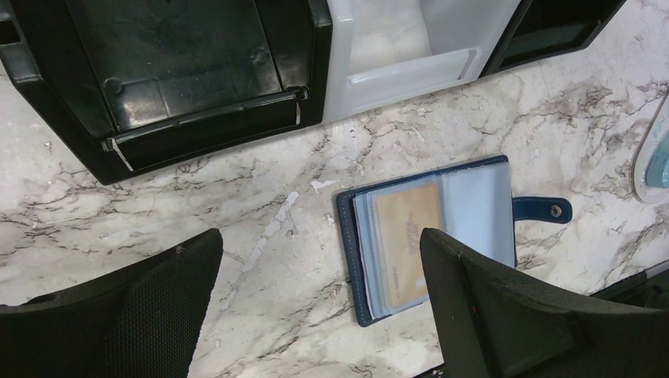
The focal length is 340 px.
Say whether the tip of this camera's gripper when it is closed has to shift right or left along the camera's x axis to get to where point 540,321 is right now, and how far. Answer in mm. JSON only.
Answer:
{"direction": "right", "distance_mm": 46}

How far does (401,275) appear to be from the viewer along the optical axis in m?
0.257

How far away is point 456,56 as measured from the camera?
0.210 m

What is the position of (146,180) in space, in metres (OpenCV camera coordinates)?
(-0.112, -0.007, 0.199)

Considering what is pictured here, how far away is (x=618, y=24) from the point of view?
33.8cm

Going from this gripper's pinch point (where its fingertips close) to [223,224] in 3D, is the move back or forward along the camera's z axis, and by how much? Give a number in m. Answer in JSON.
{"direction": "forward", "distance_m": 0.069}

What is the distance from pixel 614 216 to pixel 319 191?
1.096 feet

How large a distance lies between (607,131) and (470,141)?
0.582 feet

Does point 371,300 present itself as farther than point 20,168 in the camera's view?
Yes

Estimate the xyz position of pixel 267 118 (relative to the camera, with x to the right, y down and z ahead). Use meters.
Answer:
(-0.038, -0.040, 0.184)

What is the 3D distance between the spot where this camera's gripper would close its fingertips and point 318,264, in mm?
100

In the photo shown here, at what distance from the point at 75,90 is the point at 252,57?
0.099 m

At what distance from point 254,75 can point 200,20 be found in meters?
0.043

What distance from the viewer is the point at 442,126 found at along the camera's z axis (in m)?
0.272

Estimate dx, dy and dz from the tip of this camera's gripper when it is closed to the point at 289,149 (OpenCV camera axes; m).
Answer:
(-0.025, -0.048, 0.080)

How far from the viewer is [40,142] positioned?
0.180 metres

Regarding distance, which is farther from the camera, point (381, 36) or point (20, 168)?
point (381, 36)

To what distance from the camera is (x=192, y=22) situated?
0.652 feet

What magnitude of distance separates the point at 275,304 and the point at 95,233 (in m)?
0.117

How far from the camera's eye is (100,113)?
175 mm

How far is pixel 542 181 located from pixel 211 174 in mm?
290

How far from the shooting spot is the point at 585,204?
0.344 meters

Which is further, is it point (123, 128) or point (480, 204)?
point (480, 204)

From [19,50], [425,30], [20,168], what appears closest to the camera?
[19,50]

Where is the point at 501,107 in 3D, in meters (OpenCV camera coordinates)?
(0.140, -0.074, 0.292)

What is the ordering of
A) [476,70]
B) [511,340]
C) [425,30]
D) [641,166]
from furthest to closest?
[641,166] > [425,30] > [476,70] > [511,340]

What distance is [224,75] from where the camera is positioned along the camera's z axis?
207 mm
